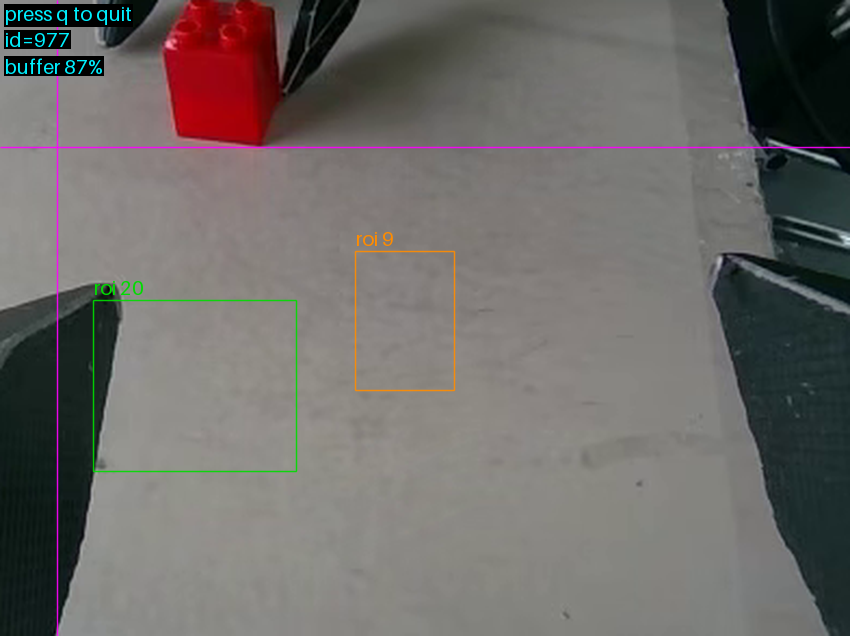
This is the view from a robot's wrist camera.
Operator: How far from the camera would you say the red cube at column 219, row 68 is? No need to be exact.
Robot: 11 inches
